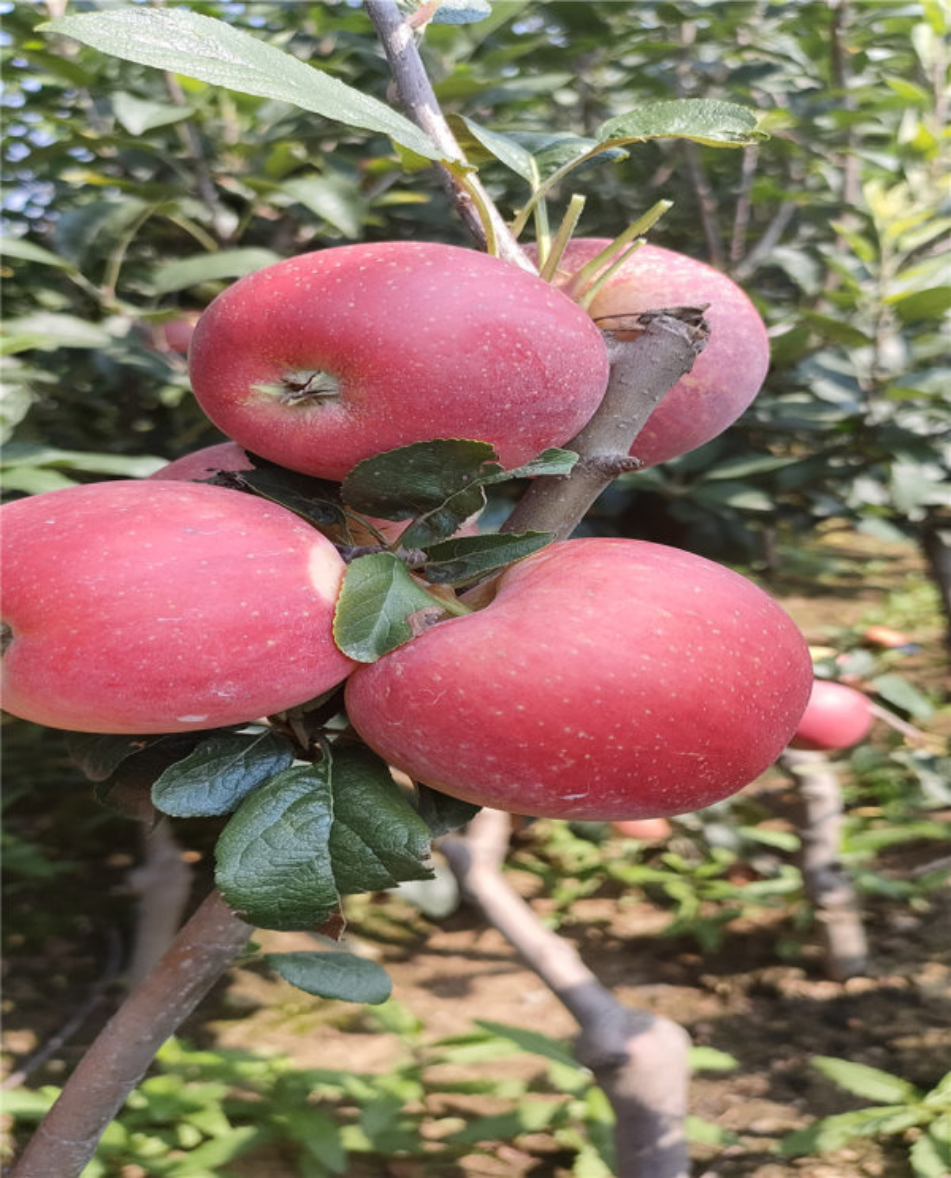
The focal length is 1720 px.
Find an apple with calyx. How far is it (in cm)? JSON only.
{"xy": [593, 687], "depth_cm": 30.2}
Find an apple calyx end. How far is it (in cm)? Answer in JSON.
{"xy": [303, 387], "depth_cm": 32.0}
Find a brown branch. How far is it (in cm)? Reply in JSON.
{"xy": [615, 417], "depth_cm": 34.8}
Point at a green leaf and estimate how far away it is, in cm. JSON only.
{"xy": [233, 65], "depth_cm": 30.3}
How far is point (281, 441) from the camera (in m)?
0.33
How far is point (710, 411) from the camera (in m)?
0.37
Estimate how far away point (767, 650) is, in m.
0.32
